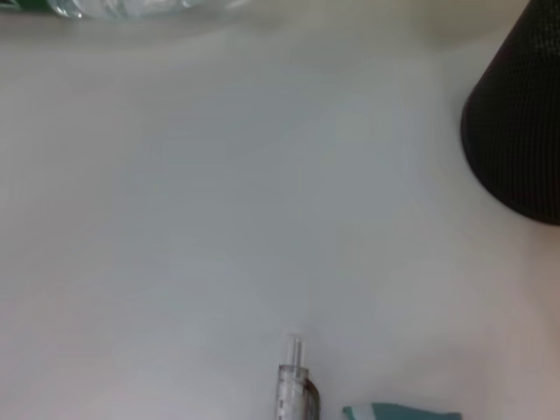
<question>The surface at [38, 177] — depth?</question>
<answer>8.6 in</answer>
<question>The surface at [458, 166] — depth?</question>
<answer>8.9 in</answer>
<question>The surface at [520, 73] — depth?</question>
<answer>6.8 in</answer>
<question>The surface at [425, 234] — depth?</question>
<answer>8.4 in</answer>
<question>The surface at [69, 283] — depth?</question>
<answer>8.0 in</answer>
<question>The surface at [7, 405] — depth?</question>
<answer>7.3 in</answer>
